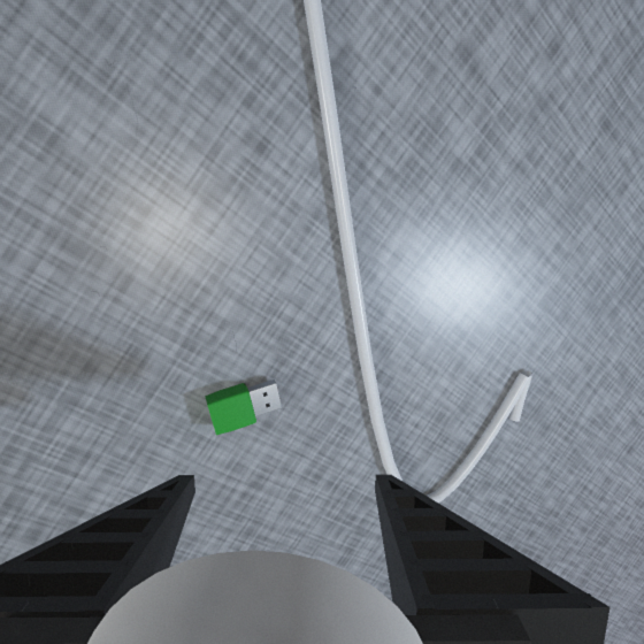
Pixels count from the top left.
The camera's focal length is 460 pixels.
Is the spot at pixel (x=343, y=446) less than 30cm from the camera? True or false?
true
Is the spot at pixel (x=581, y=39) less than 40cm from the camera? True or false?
true
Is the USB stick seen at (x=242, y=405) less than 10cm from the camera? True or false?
false
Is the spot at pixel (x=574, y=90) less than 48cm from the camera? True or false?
true
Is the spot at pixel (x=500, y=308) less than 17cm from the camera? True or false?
false
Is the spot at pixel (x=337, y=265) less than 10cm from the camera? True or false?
false
